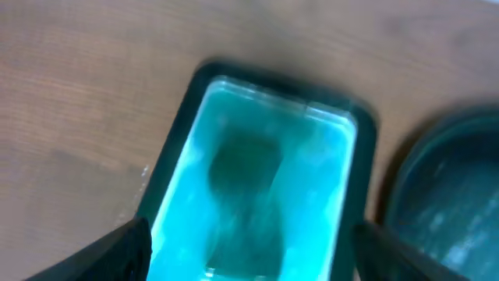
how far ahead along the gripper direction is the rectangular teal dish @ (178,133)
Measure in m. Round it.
0.16 m.
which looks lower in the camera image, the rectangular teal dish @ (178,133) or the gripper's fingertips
The gripper's fingertips.
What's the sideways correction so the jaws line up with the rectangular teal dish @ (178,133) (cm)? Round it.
7 cm to the left.
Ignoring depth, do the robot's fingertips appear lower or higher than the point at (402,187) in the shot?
Lower.
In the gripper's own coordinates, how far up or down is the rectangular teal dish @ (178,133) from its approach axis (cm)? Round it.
3 cm down.
